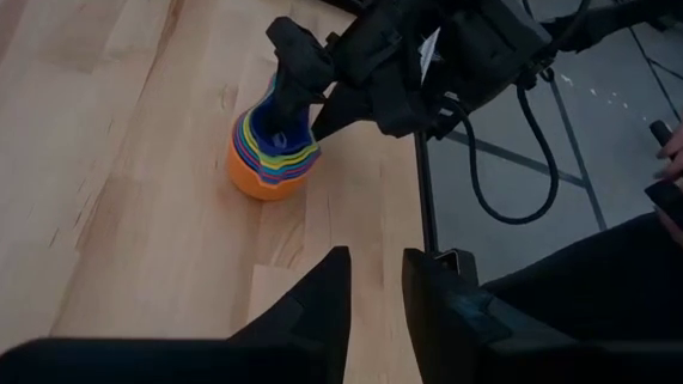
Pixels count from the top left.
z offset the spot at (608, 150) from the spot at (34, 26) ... 218.7 centimetres
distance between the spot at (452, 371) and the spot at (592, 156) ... 285.7 centimetres
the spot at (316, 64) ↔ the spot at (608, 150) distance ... 291.9 centimetres
